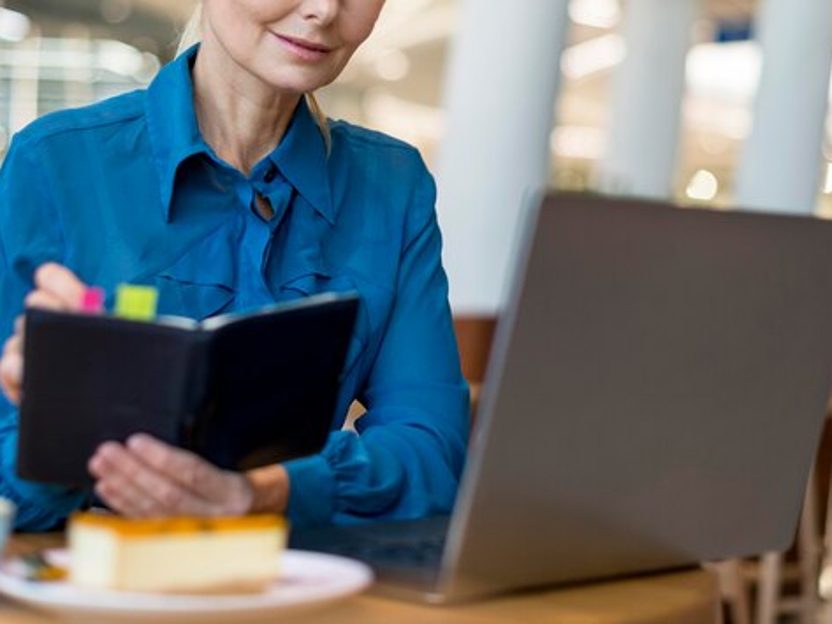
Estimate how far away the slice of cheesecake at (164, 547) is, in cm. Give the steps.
Edges: (68, 546), (286, 547)
Actual size ~ 11.5 cm
Apparent size = sqrt((286 - 68)**2 + (547 - 546)**2) = 218 px
Focal length ~ 1750 px
Distance from the camera = focal length * actual size / apparent size = 1750 * 11.5 / 218 = 92.3 cm
